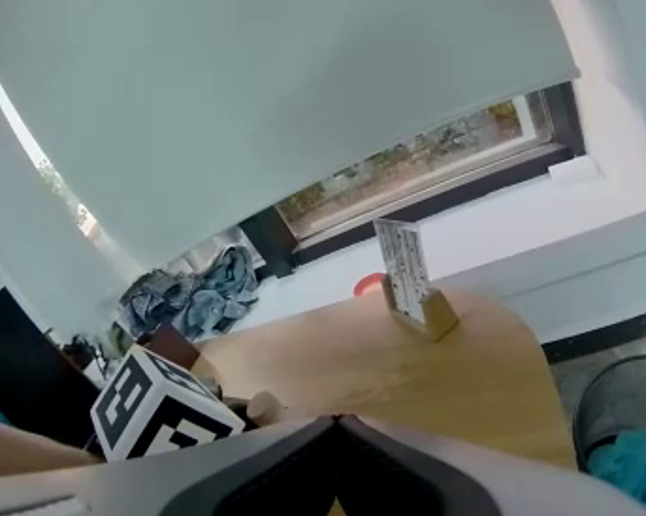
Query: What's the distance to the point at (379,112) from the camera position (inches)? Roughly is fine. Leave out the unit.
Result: 22
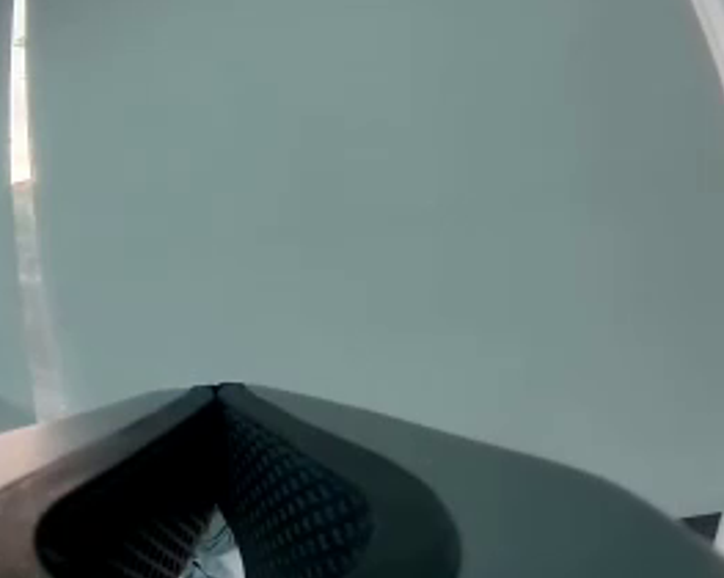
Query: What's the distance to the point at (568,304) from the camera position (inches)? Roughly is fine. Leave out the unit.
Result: 28
